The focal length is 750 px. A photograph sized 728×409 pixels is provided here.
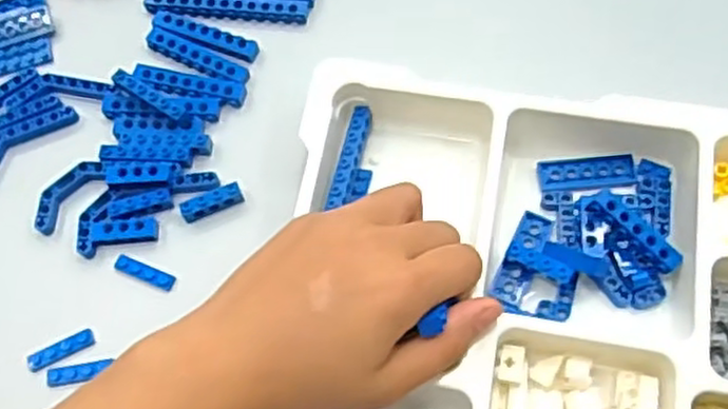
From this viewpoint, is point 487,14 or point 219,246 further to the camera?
point 487,14

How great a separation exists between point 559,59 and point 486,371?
19.5 cm

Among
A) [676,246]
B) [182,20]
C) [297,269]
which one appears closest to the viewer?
[297,269]

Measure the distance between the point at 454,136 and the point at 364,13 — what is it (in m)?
0.10

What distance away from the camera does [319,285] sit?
293 mm

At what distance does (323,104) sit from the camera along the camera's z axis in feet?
1.23

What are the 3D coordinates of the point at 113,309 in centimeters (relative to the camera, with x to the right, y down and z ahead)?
(-12.2, 5.1, 36.8)

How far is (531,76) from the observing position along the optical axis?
42.3cm

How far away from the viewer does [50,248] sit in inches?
15.05

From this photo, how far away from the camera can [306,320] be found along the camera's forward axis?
0.29 m

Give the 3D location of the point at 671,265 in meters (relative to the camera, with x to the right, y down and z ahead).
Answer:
(0.140, 0.028, 0.345)

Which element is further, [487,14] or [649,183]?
[487,14]

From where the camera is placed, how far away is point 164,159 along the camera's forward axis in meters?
0.39

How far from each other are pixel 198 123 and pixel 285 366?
0.16 m

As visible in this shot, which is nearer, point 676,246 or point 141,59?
point 676,246

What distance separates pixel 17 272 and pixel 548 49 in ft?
1.01

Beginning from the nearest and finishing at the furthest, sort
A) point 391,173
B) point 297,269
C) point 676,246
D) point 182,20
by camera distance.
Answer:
point 297,269 < point 676,246 < point 391,173 < point 182,20

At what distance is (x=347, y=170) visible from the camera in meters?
0.37

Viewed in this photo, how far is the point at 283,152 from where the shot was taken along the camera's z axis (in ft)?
1.31

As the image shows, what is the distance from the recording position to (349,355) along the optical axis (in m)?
0.30

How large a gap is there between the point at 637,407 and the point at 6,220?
320 mm

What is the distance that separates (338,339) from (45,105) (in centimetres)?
22.7

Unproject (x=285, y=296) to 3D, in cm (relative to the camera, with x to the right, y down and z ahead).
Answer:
(-3.1, 3.6, 29.3)
